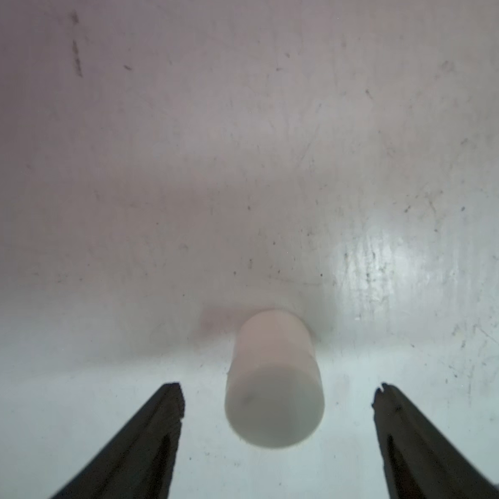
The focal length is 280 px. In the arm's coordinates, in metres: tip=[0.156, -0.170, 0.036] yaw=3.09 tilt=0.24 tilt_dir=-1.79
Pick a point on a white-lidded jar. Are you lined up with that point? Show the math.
White-lidded jar: pixel (273, 402)
Where the gripper would land: (277, 401)
Offset right in the image ~ -0.001 m
Offset up in the image ~ 0.000 m
Image right, in the arm's axes = (cos(yaw), sin(yaw)) = (cos(3.09), sin(3.09)) = (-0.999, 0.052)
Image up, in the arm's axes = (-sin(yaw), cos(yaw)) = (-0.052, -0.999)
Move = offset right * image right + offset up * image up = -0.001 * (-0.999, 0.052) + 0.000 * (-0.052, -0.999) = (0.001, 0.000) m
Goal = tip + move = (0.156, -0.170) + (0.001, 0.000) = (0.157, -0.170) m
Length of the move = sqrt(0.001**2 + 0.000**2) = 0.001 m
Lined up (within 0.02 m)? 0.001 < 0.02, so yes
